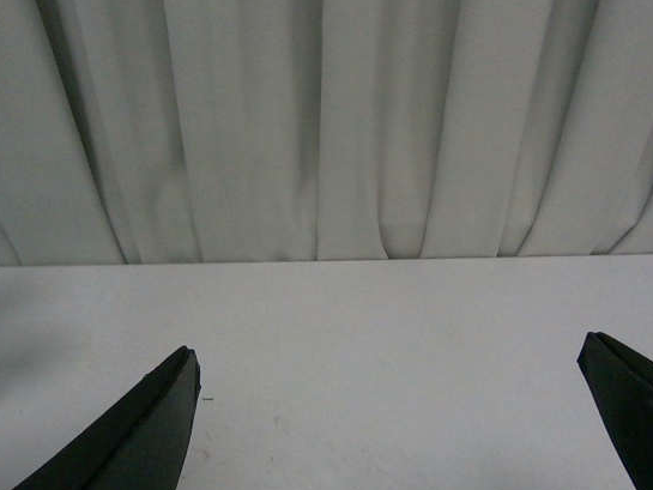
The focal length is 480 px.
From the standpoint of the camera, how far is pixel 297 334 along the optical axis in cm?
48.1

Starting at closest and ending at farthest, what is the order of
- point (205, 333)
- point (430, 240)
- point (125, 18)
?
point (125, 18)
point (205, 333)
point (430, 240)

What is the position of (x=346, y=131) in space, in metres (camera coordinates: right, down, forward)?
(0.020, -0.110, 0.463)

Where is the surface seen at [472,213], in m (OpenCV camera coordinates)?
(0.164, -0.035, 0.534)

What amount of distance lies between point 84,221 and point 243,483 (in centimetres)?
35.8

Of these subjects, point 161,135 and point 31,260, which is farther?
point 31,260

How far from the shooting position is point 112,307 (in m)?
0.523

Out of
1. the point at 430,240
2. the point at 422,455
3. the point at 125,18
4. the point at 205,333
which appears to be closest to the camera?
the point at 422,455

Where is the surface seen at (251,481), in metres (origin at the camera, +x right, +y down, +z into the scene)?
(-0.055, 0.171, 0.345)

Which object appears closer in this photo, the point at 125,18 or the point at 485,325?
the point at 125,18

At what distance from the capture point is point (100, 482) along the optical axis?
0.236ft

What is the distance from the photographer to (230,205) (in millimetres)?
527

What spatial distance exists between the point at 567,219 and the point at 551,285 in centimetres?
7.8

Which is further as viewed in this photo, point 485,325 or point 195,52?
point 485,325

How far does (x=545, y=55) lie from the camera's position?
442 millimetres

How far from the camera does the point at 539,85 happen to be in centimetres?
45.7

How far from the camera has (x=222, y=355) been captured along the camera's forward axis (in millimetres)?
458

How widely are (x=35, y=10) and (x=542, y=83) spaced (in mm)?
469

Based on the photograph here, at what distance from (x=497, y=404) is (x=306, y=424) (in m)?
0.163

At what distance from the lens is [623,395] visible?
0.274ft

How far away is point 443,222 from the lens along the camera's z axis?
0.545 metres

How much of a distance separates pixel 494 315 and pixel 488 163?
0.524ft

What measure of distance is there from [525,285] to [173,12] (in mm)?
457
